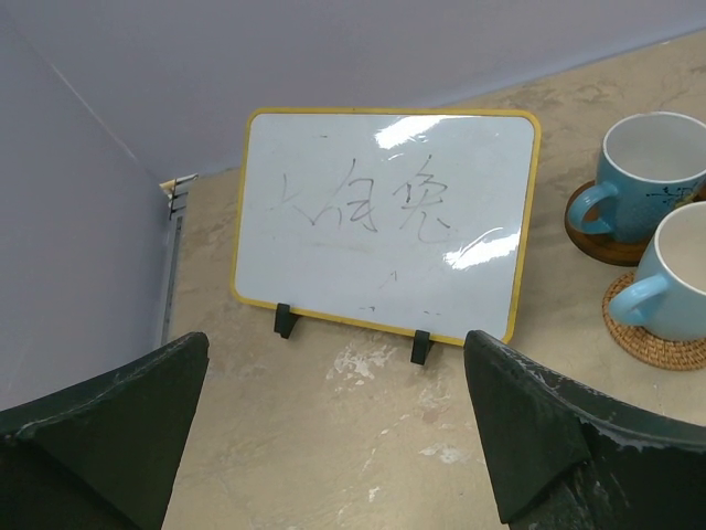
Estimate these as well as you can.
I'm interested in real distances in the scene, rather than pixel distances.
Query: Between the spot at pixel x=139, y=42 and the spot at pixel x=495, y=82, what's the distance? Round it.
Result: 18 inches.
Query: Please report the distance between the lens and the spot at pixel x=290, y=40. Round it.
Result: 21 inches.
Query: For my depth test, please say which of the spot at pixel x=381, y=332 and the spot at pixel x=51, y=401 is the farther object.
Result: The spot at pixel x=381, y=332.
